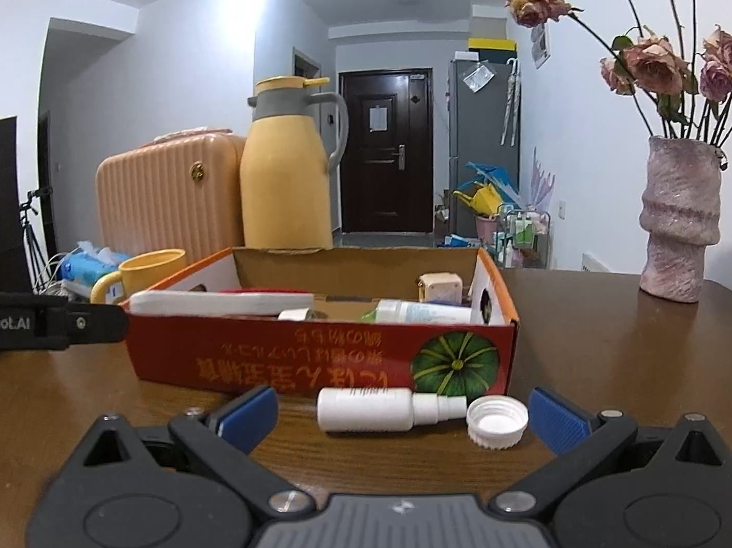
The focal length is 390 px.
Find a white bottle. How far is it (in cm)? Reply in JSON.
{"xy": [341, 409], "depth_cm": 23.3}
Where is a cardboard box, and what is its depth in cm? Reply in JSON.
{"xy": [235, 355], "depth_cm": 26.2}
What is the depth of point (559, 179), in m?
1.78
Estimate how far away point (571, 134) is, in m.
1.54
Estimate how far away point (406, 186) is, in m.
4.57
